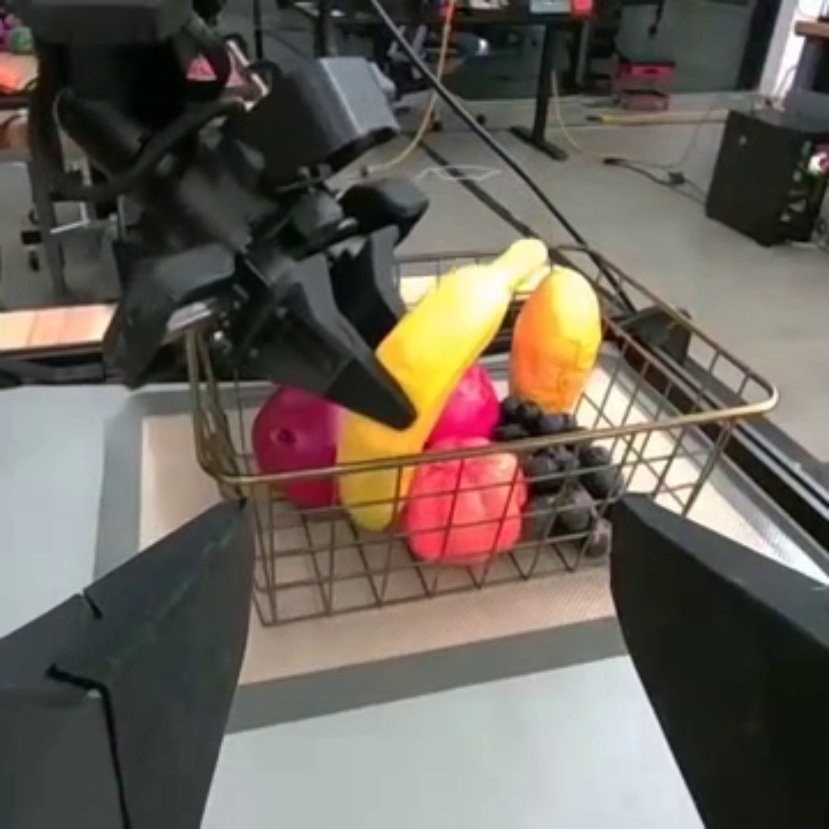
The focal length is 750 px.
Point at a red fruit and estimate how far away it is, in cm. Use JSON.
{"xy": [466, 496], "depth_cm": 39.0}
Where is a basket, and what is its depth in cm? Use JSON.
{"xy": [671, 392], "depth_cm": 57.4}
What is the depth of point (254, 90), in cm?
29.8
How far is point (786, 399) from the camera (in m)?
2.132
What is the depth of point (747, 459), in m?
0.502
